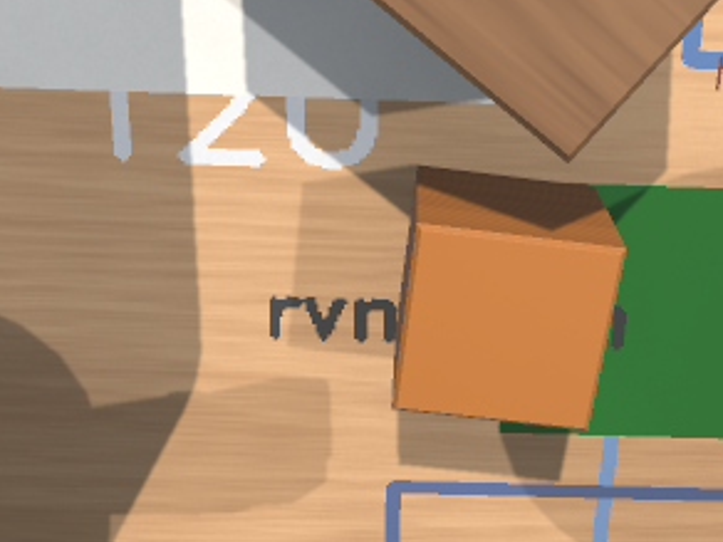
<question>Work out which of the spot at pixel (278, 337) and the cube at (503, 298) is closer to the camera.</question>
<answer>The cube at (503, 298) is in front.</answer>
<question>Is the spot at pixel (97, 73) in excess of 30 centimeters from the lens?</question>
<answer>nope</answer>
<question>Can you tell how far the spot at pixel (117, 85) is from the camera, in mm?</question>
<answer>I'd estimate 161 millimeters.</answer>
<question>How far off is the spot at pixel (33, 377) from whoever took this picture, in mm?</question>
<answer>It's about 182 millimeters away.</answer>
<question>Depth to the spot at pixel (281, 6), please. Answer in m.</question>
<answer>It's about 0.155 meters away.</answer>
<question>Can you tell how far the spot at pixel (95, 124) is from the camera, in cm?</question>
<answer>It's 16.4 centimeters away.</answer>
